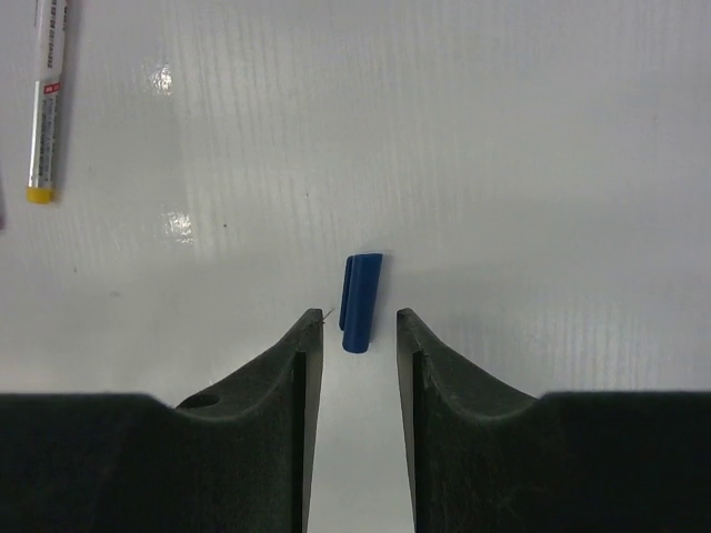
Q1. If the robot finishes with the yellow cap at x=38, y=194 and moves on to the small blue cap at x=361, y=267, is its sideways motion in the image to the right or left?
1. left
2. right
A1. 2

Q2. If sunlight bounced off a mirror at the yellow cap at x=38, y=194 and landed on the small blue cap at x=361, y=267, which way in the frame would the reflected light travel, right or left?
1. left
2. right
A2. 2

